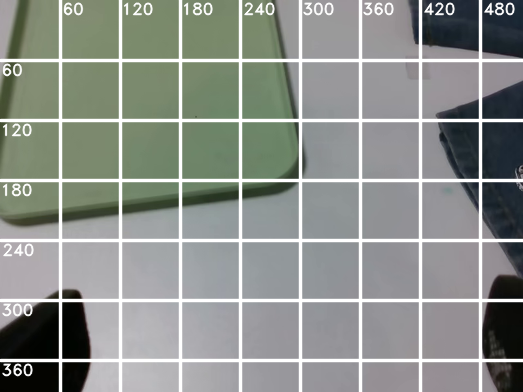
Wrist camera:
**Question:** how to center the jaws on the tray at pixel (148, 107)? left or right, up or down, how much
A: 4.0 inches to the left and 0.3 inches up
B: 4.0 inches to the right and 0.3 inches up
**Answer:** A

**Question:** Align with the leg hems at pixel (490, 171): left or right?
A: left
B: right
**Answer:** B

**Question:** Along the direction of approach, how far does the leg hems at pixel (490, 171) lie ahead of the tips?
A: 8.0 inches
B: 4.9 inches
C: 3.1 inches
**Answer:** A

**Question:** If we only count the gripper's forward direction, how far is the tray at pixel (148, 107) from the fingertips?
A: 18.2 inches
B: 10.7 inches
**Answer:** B

